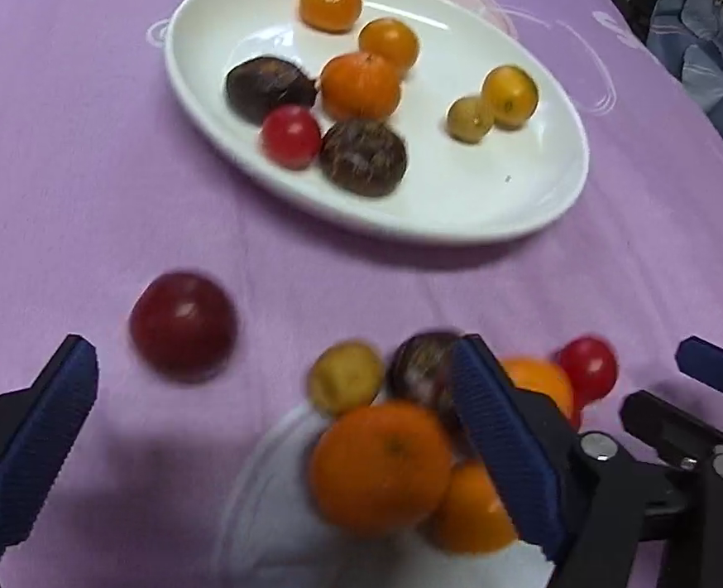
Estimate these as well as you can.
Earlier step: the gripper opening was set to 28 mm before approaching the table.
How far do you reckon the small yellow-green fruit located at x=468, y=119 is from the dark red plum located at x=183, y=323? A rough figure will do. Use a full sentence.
distance from the small yellow-green fruit located at x=468, y=119 to the dark red plum located at x=183, y=323 is roughly 202 millimetres
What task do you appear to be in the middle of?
Picking up and sorting fruit
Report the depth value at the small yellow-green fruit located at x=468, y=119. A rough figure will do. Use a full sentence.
In camera coordinates, the small yellow-green fruit located at x=468, y=119 has a depth of 276 millimetres.
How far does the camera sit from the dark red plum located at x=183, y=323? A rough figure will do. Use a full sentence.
The camera sees the dark red plum located at x=183, y=323 at a depth of 154 millimetres.
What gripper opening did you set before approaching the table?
28 mm
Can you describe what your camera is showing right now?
Two white dishes holding small orange, red, yellowish and dark brown fruits sit on a purple cloth, with a dark red round fruit lying between my gripper's fingers.
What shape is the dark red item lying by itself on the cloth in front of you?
Round, like a ball
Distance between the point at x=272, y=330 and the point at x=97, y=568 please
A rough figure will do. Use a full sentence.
The real-world distance between the point at x=272, y=330 and the point at x=97, y=568 is approximately 112 millimetres.
